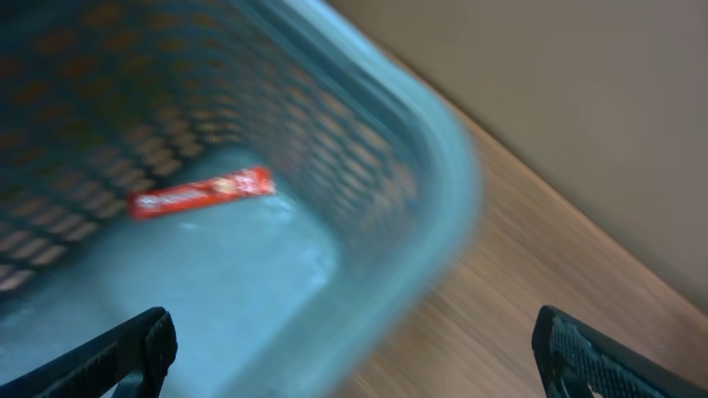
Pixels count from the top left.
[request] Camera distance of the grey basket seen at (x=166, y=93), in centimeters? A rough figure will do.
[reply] 34 cm
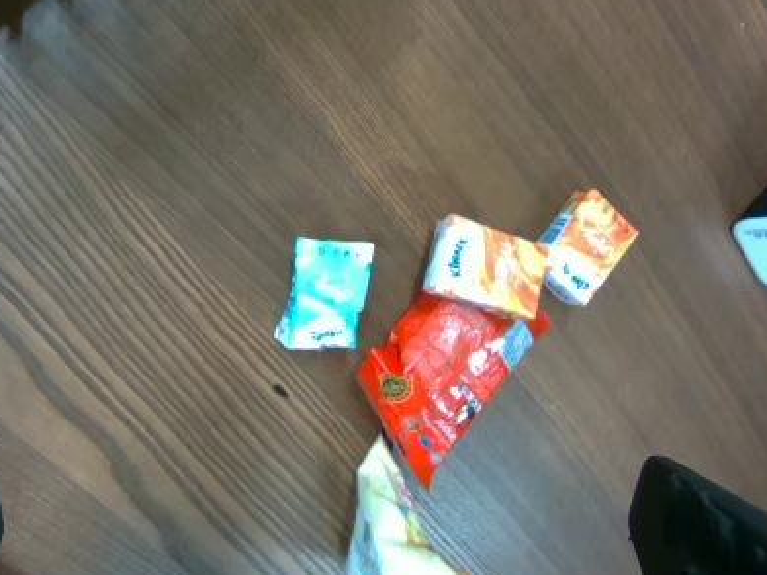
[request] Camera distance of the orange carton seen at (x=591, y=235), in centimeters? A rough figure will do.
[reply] 47 cm
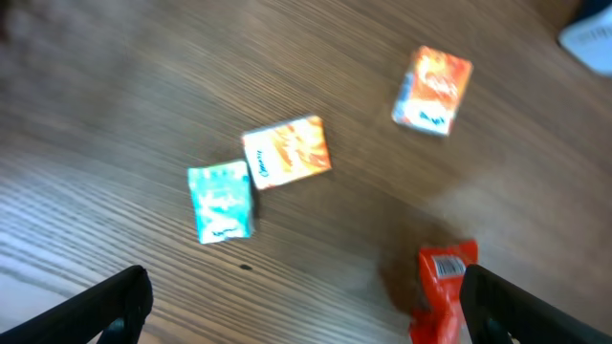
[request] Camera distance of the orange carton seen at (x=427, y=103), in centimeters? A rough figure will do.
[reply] 30 cm
